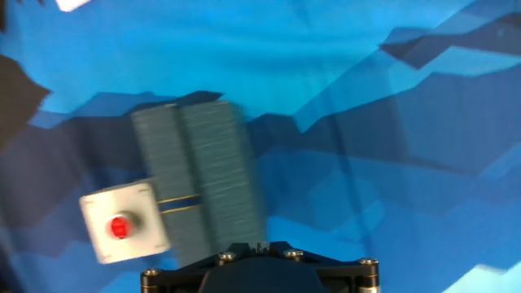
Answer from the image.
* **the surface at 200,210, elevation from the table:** 142 mm
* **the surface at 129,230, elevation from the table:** 81 mm
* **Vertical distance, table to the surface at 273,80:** 0 mm
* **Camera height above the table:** 416 mm
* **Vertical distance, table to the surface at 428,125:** 0 mm
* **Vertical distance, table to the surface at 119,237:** 90 mm
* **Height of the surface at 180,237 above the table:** 146 mm
